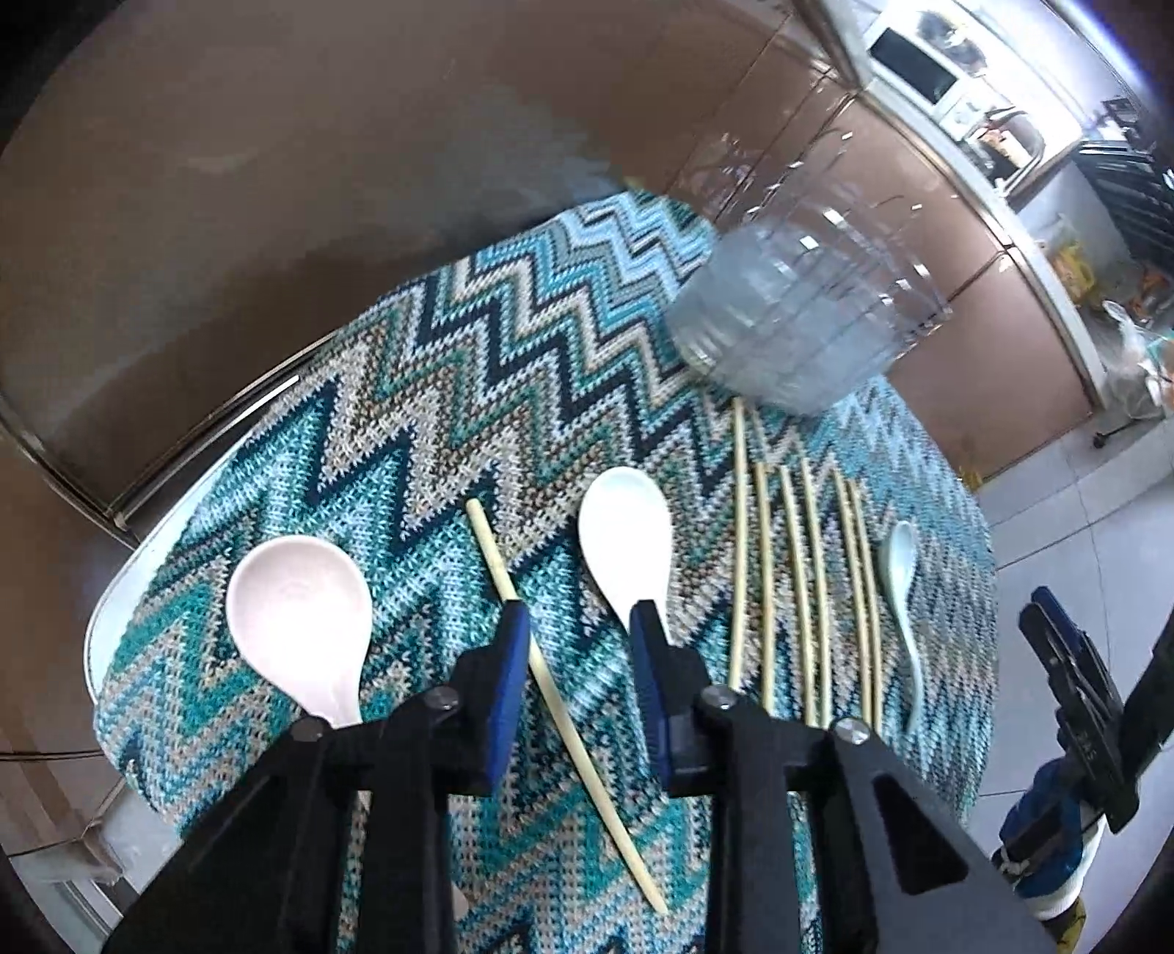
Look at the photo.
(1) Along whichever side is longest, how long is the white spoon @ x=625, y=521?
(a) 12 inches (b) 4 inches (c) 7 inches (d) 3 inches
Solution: d
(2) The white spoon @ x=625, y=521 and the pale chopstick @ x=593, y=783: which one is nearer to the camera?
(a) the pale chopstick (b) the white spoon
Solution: a
